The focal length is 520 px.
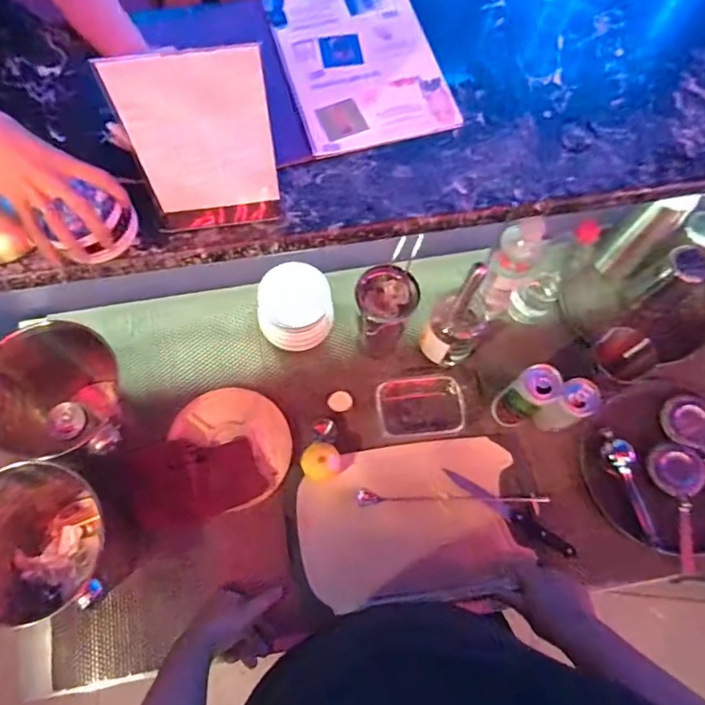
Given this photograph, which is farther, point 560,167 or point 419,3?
point 419,3

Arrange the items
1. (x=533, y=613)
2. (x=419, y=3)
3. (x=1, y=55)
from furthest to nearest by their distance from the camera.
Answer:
(x=419, y=3) > (x=1, y=55) > (x=533, y=613)

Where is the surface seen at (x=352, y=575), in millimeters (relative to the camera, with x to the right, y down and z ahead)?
(-1, 339, 761)

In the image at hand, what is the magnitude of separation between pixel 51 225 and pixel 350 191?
1.166ft

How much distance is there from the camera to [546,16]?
840 millimetres

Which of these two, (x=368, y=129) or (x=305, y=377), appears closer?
(x=368, y=129)

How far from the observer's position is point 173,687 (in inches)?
22.06

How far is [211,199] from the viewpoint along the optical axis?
617mm

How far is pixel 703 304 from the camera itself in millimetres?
964

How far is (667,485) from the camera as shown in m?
0.845

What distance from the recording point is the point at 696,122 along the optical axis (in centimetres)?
76.8

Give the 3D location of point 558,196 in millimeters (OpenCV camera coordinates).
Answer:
(262, -196, 708)

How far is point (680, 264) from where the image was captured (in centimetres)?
89.8

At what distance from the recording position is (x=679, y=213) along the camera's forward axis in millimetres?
857

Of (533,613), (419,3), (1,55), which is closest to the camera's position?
(533,613)

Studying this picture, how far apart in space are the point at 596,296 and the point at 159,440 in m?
0.840

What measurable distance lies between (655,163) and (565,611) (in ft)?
1.944

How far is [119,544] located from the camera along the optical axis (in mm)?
759

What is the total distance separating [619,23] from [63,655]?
1.250 meters

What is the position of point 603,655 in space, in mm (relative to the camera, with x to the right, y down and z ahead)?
(284, 346, 581)

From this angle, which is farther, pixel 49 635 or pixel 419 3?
pixel 419 3

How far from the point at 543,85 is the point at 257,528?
76.8 cm

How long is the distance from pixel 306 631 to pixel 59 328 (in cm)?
54.7
